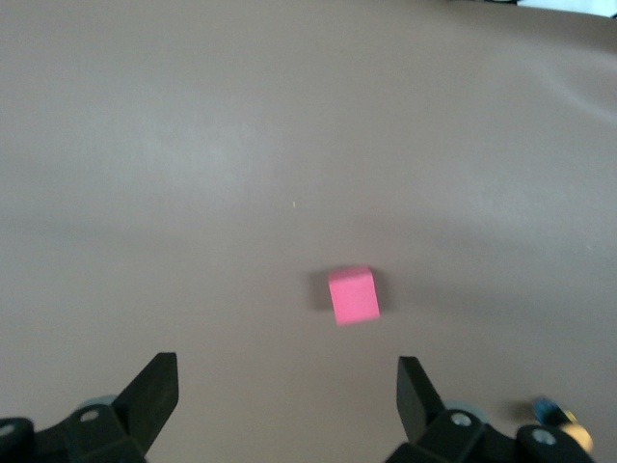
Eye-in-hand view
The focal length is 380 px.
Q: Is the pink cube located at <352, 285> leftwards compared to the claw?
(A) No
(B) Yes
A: A
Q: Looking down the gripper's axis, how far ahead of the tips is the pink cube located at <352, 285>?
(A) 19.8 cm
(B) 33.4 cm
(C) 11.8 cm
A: B
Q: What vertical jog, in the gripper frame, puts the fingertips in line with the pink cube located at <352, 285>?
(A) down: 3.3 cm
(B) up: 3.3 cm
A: A
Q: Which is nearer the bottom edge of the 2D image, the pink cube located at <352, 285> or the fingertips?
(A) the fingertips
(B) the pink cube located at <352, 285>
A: A
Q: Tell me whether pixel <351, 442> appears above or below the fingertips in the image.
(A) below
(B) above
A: A
